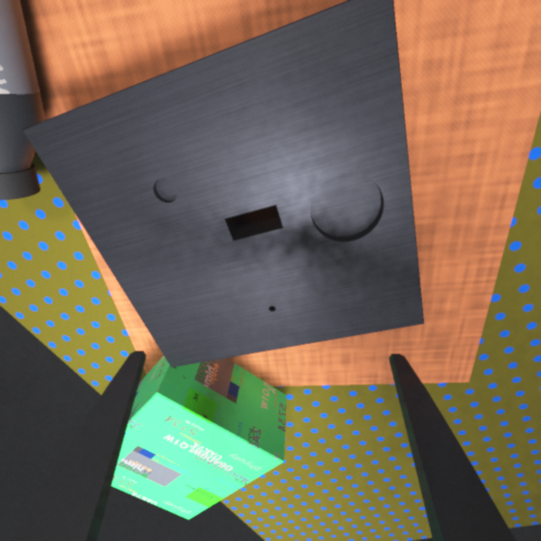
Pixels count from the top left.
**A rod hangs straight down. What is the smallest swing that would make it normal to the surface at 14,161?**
70 degrees.

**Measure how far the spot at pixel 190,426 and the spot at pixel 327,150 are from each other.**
19 cm.

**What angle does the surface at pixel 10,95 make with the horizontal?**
70 degrees.

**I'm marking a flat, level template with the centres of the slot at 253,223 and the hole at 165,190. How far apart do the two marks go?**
4 cm.

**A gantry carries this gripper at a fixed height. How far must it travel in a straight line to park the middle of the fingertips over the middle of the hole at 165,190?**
7 cm.

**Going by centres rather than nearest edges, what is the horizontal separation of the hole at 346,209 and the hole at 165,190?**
8 cm.

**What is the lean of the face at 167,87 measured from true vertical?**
90 degrees.

